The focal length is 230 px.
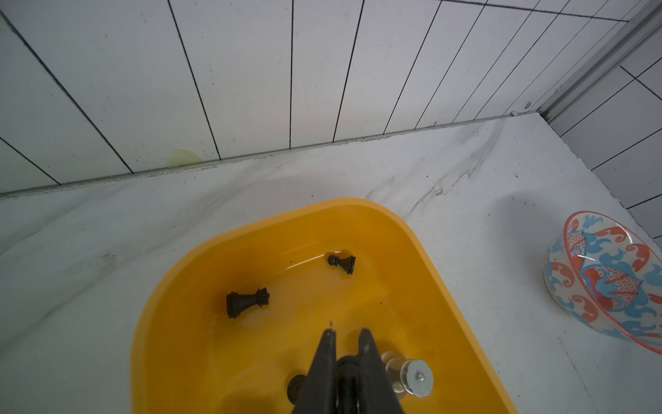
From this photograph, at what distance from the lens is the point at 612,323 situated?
18.3 centimetres

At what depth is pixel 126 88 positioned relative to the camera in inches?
6.60

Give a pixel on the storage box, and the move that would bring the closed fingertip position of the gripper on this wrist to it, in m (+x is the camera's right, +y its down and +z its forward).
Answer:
(408,235), offset (0.046, -0.032, 0.067)

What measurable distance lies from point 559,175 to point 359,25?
352 millimetres

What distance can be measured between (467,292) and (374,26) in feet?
0.792

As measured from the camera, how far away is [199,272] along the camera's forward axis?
0.435ft

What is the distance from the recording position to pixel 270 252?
0.170 meters

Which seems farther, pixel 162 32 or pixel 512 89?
pixel 512 89

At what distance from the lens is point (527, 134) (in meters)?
0.372

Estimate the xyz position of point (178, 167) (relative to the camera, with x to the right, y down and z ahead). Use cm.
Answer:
(-16.4, -3.7, 23.1)

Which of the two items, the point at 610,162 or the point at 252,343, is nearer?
the point at 252,343

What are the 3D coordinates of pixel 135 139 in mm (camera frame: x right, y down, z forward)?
(-177, -55, 199)

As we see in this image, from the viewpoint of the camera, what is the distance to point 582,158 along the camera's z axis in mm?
434

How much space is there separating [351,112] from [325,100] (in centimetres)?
3.9

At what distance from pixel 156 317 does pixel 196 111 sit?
0.161m

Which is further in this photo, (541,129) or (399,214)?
(541,129)

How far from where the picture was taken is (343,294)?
0.192 meters

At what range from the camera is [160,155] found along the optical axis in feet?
0.718
